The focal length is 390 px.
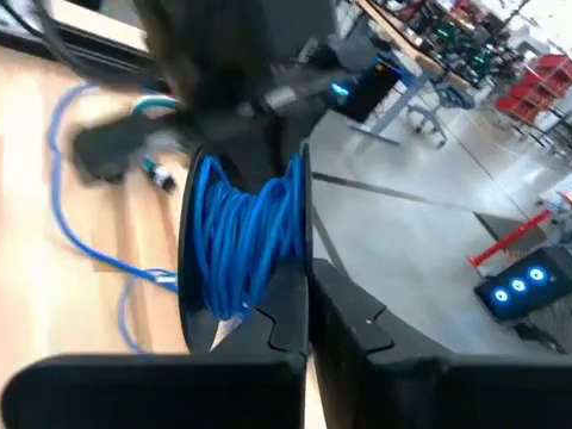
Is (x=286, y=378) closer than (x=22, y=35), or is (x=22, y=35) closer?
(x=286, y=378)

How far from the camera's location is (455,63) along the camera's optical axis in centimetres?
323.3

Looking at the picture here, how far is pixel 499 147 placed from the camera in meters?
5.459

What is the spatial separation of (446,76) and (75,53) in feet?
10.340

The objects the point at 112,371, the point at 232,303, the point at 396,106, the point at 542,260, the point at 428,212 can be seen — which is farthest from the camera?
the point at 396,106

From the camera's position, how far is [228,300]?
0.109 meters

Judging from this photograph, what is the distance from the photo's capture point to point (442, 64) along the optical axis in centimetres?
301.9

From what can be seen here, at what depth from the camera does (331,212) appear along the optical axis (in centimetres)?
220.9

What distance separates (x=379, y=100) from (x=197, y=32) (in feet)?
10.952

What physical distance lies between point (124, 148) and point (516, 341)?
2828mm

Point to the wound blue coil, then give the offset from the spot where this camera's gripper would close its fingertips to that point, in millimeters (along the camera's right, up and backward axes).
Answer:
(241, 238), offset (-18, 11, 1)

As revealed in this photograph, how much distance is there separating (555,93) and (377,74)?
11.063 feet

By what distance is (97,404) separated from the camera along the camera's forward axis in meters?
0.034

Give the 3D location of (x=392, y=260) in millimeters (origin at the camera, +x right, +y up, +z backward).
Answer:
(610, -263, -2241)

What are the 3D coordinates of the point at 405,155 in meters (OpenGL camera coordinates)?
(1.073, 0.532, -3.503)

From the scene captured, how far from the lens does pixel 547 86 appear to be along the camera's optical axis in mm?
5058

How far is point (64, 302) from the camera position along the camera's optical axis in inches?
11.85

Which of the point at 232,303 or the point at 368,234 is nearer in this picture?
the point at 232,303
